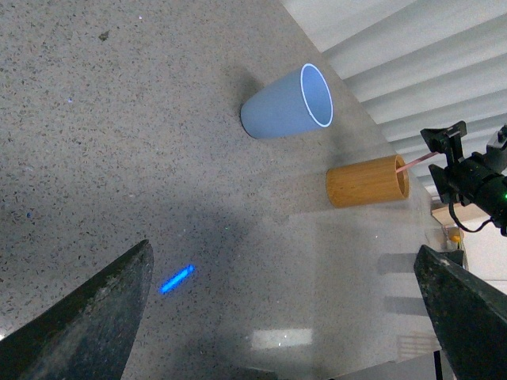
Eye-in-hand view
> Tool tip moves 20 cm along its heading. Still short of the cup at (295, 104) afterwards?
Yes.
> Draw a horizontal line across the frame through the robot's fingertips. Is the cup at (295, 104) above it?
Yes.
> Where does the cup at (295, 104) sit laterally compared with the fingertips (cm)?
right: 3.8
